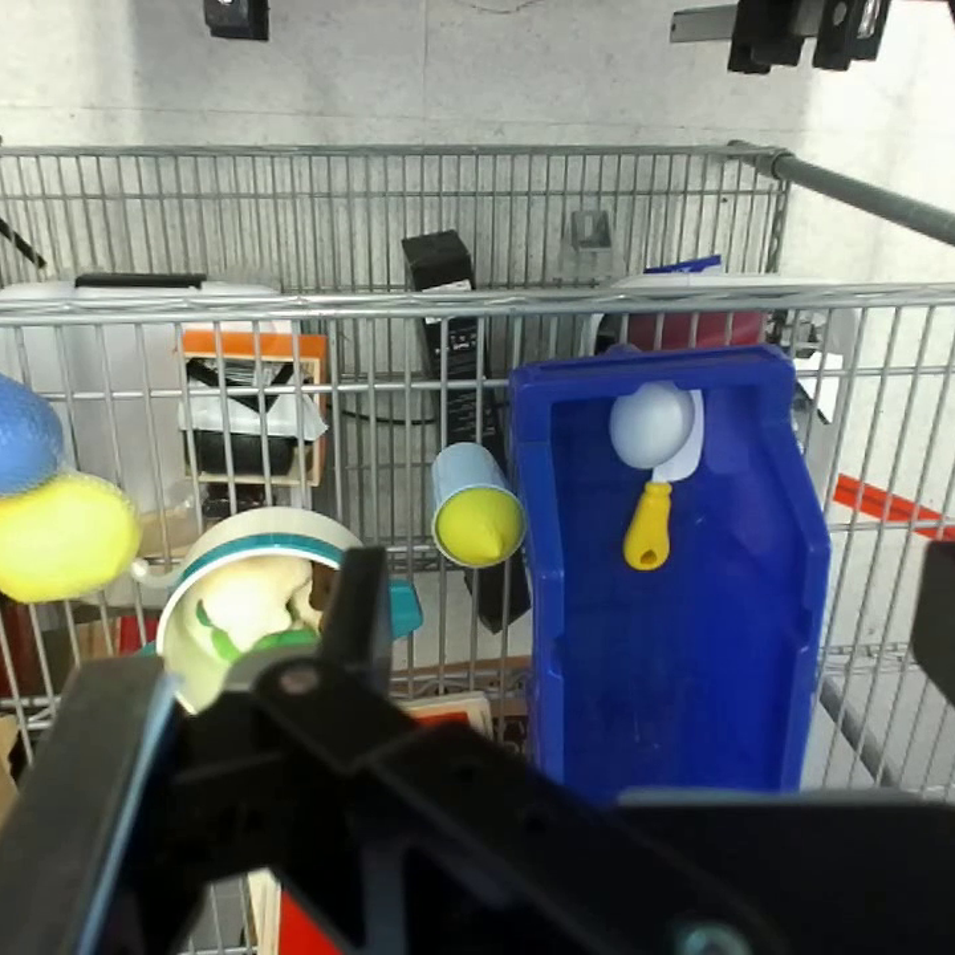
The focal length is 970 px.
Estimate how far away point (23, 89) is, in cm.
107.8
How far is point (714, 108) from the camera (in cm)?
118.2
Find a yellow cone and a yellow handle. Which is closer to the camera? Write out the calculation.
Yellow cone: pixel (478, 516), depth ≈ 48.9 cm
Yellow handle: pixel (647, 529), depth ≈ 56.2 cm
Compare the depths: 48.9 < 56.2
Closer to the camera: yellow cone
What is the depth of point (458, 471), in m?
0.53
